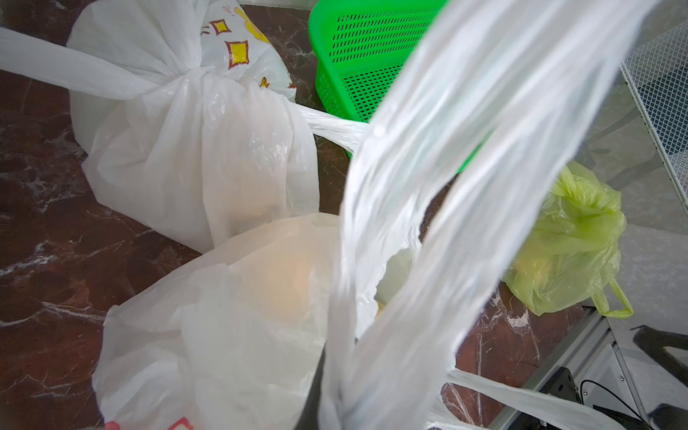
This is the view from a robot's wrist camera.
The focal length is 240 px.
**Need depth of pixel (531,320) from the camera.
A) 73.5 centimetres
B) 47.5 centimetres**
B

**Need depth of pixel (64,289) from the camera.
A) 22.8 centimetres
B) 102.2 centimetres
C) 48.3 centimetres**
A

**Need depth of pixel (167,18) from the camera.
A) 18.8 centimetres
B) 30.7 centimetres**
A

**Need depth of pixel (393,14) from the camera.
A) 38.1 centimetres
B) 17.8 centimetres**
A

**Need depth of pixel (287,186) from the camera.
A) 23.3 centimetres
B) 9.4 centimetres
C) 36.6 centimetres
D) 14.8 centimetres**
A

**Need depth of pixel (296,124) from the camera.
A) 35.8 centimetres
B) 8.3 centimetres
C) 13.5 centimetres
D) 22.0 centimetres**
D

